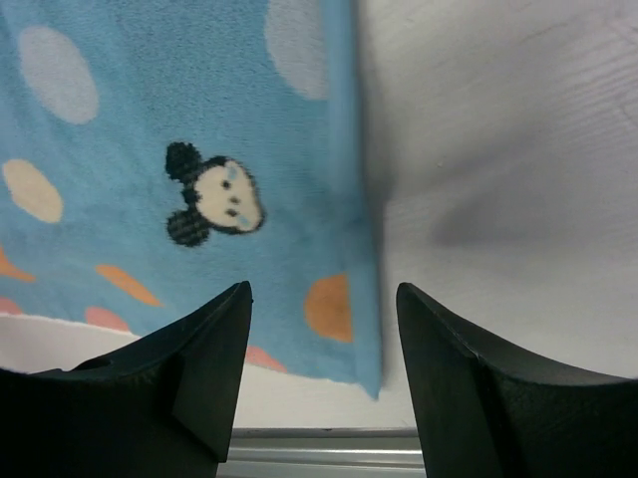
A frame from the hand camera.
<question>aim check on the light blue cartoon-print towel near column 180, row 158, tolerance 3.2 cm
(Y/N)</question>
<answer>N</answer>
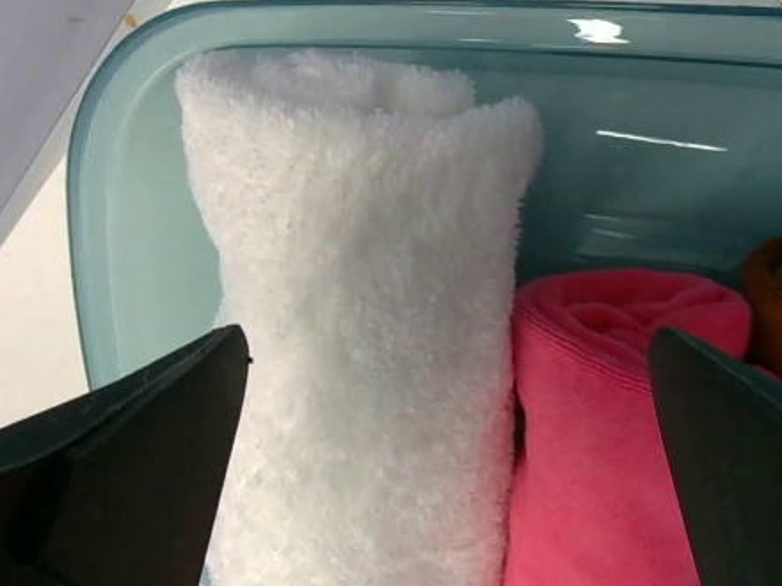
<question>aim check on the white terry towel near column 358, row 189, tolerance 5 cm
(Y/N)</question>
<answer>Y</answer>
